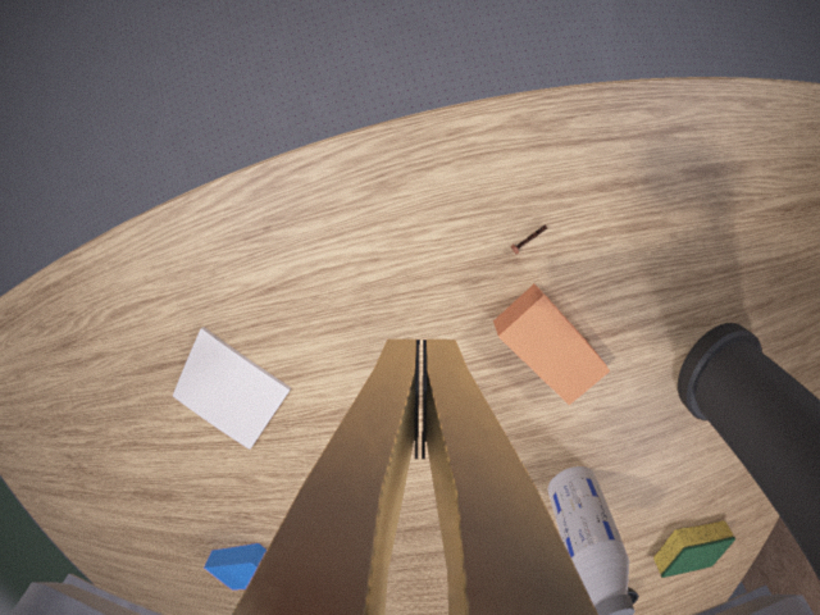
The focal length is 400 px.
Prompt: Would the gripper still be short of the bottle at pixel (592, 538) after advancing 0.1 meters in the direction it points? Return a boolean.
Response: False

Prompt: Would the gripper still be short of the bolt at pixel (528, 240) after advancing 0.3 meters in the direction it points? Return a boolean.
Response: False

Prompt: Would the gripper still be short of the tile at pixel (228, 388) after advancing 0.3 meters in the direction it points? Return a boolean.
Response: False

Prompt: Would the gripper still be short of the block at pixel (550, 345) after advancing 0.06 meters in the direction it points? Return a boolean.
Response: True

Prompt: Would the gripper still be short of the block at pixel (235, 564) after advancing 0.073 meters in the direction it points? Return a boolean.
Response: True

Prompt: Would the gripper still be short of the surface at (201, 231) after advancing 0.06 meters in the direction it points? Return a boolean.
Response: True

